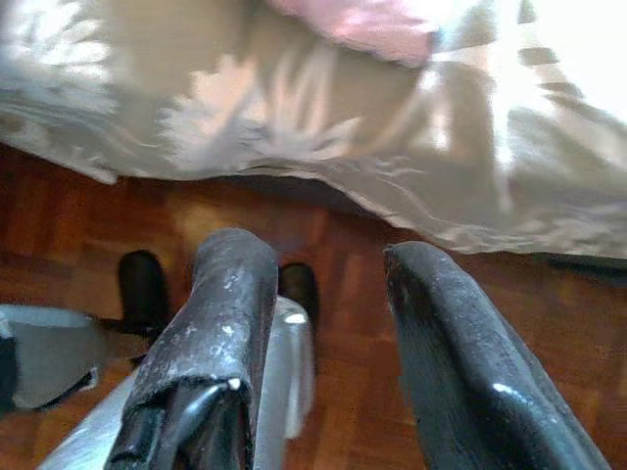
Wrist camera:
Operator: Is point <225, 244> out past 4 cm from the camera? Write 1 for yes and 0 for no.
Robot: 1
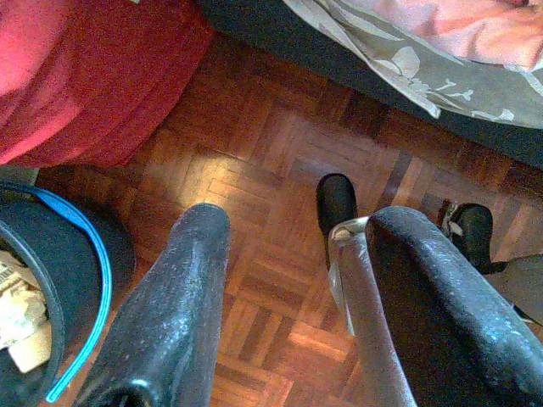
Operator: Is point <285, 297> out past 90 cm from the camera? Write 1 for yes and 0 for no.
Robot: 0
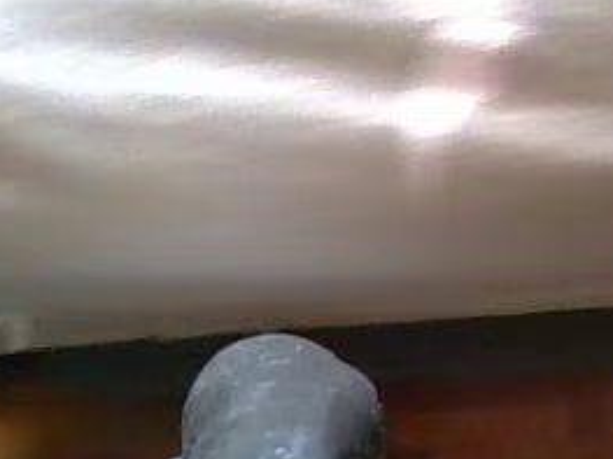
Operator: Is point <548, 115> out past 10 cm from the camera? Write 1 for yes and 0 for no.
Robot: 1
